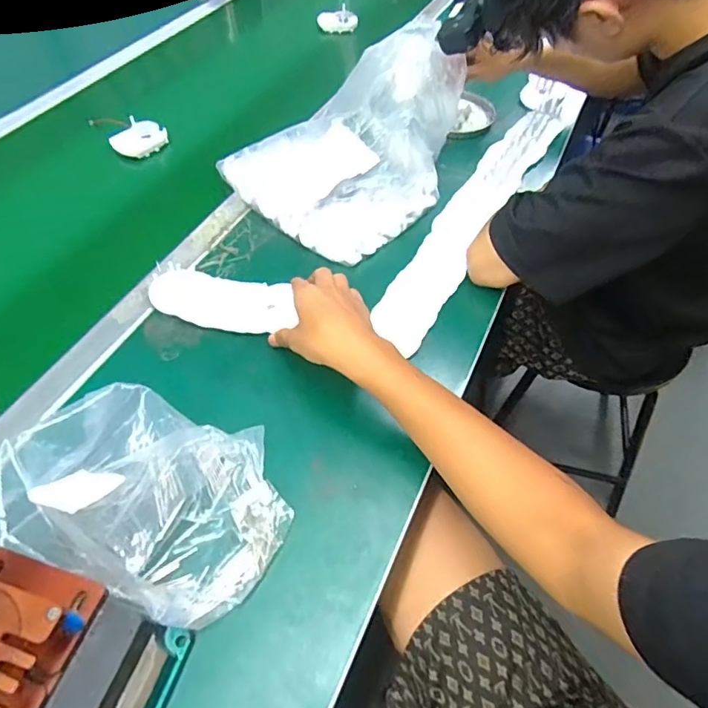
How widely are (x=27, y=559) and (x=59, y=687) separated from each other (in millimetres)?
88

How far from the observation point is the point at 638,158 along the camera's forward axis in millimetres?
477

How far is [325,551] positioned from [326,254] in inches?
13.72

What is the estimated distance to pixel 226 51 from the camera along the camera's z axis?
3.166 feet

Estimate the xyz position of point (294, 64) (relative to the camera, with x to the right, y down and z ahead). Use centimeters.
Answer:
(-11.4, -55.2, 98.8)

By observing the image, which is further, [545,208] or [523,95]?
[523,95]

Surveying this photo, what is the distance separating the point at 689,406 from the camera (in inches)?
51.63

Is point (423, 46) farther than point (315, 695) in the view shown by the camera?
Yes

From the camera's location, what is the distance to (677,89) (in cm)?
47.7

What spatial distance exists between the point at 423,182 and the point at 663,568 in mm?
547

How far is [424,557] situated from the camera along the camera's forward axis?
1.931ft

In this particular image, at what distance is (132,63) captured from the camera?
2.838ft

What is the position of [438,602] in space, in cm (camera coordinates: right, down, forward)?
(9.3, 27.2, 56.9)

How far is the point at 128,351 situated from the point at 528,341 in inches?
24.28

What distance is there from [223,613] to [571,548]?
0.854ft

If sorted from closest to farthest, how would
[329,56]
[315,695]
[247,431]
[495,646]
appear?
[315,695], [247,431], [495,646], [329,56]

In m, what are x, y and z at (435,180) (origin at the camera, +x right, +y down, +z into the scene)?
(0.111, -0.237, 0.708)

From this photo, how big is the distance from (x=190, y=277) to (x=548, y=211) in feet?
1.292

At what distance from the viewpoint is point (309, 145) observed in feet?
2.223

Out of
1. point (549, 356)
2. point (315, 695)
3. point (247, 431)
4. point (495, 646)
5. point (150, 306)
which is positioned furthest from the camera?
point (549, 356)

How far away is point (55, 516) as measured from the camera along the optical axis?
36.0cm

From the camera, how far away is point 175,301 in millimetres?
572

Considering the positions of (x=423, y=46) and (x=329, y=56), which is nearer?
(x=423, y=46)
